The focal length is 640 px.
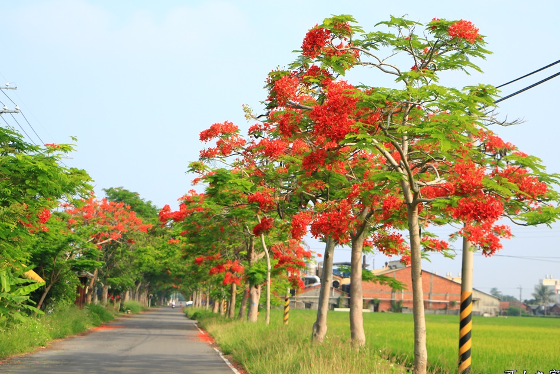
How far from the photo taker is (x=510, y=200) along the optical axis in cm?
1126

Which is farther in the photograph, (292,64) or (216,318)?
(216,318)

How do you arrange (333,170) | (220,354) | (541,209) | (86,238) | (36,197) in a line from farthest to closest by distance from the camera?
(86,238) → (220,354) → (36,197) → (333,170) → (541,209)

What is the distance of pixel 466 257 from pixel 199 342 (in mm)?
18647

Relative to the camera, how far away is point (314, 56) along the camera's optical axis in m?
12.0

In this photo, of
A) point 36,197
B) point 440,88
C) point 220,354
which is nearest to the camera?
point 440,88

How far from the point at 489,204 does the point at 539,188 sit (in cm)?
133

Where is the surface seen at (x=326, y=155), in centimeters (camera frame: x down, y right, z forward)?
(-57, 84, 1160)

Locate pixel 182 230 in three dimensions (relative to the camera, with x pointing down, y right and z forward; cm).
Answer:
(234, -520, 3403)

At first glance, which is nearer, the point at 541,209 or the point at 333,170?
the point at 541,209

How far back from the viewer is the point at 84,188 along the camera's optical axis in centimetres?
2134

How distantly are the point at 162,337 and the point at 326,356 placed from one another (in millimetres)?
20540

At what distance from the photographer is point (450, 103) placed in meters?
9.75

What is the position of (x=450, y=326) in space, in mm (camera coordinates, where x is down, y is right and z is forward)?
(9972, 12167, 45592)

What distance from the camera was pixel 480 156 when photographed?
12.3 m

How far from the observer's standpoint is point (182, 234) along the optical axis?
31.6 meters

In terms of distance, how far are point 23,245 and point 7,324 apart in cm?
541

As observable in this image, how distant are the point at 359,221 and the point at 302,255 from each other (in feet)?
46.9

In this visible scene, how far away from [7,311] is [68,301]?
15.4m

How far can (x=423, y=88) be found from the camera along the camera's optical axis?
9.80 meters

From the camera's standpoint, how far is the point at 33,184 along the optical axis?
16686 millimetres

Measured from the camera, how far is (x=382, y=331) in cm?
3334

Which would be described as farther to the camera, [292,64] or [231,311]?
[231,311]
